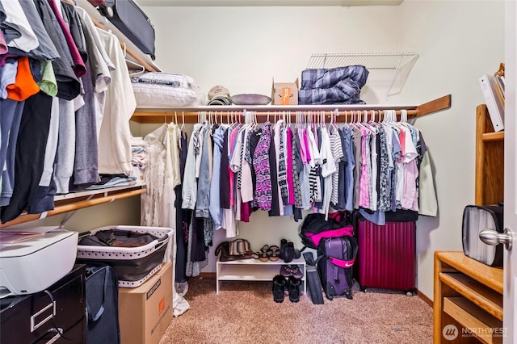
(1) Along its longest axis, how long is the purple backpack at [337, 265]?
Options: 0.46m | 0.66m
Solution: 0.46m
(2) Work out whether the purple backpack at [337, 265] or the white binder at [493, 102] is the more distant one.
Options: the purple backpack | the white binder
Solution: the purple backpack
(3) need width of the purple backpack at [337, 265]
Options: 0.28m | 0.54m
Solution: 0.28m
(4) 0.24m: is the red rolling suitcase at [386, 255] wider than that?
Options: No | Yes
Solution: Yes
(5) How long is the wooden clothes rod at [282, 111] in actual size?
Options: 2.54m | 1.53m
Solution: 2.54m
